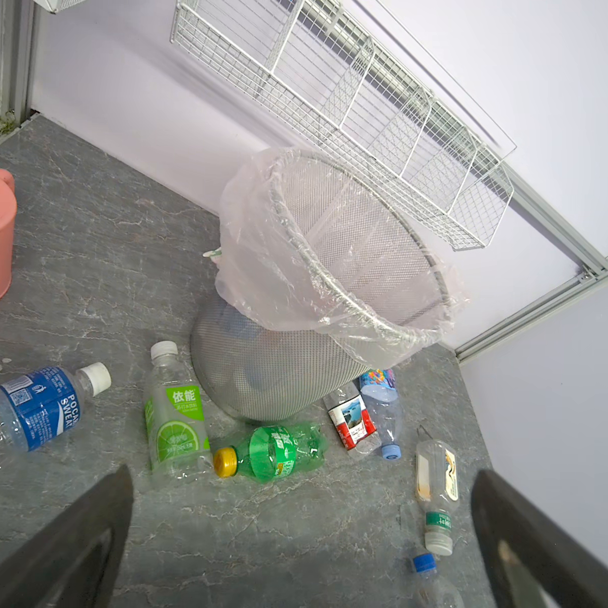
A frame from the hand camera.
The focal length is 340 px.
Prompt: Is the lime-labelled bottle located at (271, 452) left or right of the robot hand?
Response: left

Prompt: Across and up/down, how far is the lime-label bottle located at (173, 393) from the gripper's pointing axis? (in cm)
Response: left: 13.6; down: 18.2

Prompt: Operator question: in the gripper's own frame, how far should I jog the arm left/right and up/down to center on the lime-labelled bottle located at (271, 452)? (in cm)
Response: left: 2.4; down: 26.2

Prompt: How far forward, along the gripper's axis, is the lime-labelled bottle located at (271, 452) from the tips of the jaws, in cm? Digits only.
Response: 23.6

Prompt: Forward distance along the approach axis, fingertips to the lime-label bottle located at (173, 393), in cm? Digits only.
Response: 24.5

